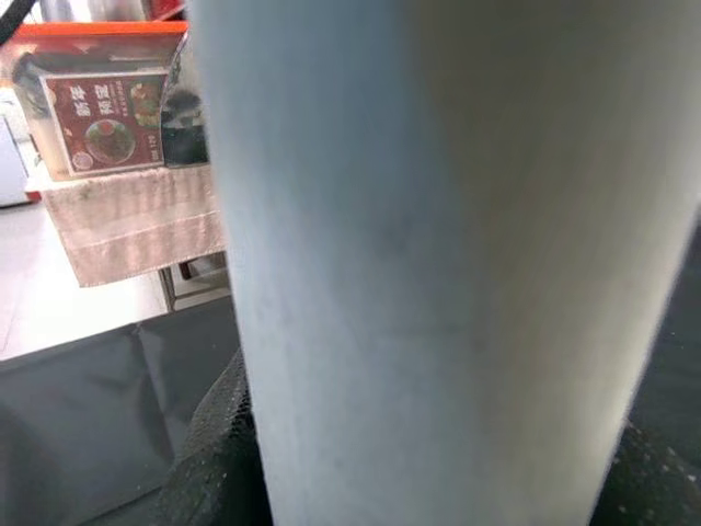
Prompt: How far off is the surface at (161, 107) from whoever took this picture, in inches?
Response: 28.9

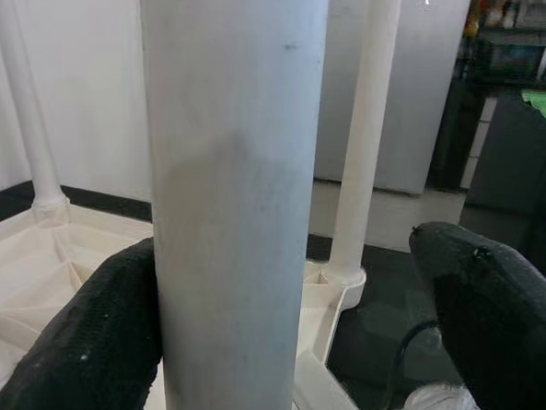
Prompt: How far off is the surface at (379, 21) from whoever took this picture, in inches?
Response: 13.4

